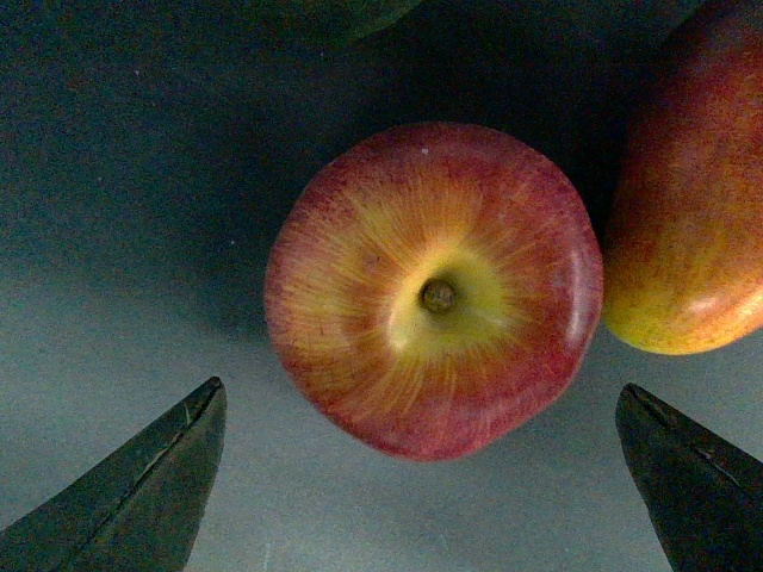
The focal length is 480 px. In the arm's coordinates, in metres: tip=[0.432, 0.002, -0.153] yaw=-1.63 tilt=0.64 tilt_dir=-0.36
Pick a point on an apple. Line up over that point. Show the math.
Apple: pixel (434, 292)
Spot straight below the gripper: (418, 398)
Gap right in the image ≈ 0.001 m
Gap up in the image ≈ 0.022 m
Image right, in the arm's axes = (cos(yaw), sin(yaw)) = (cos(-1.63), sin(-1.63)) = (-0.059, -0.998)
Image up, in the arm's axes = (-sin(yaw), cos(yaw)) = (0.998, -0.059)
Move = gap right * image right + gap up * image up = 0.001 * (-0.059, -0.998) + 0.022 * (0.998, -0.059) = (0.022, -0.002) m
Goal = tip + move = (0.432, 0.002) + (0.022, -0.002) = (0.454, 0.000) m
Length of the move = sqrt(0.022^2 + (-0.002)^2) = 0.022 m
Lined up to begin with (within 0.02 m)? 0.022 >= 0.02, so no
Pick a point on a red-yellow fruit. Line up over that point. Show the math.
Red-yellow fruit: pixel (693, 203)
Spot straight below the gripper: (418, 398)
Gap right in the image ≈ 0.076 m
Gap up in the image ≈ 0.050 m
Image right, in the arm's axes = (cos(yaw), sin(yaw)) = (cos(-1.63), sin(-1.63)) = (-0.059, -0.998)
Image up, in the arm's axes = (-sin(yaw), cos(yaw)) = (0.998, -0.059)
Move = gap right * image right + gap up * image up = 0.076 * (-0.059, -0.998) + 0.050 * (0.998, -0.059) = (0.045, -0.079) m
Goal = tip + move = (0.432, 0.002) + (0.045, -0.079) = (0.477, -0.077) m
Length of the move = sqrt(0.045^2 + (-0.079)^2) = 0.091 m
Lined up to begin with (within 0.02 m)? 0.091 >= 0.02, so no
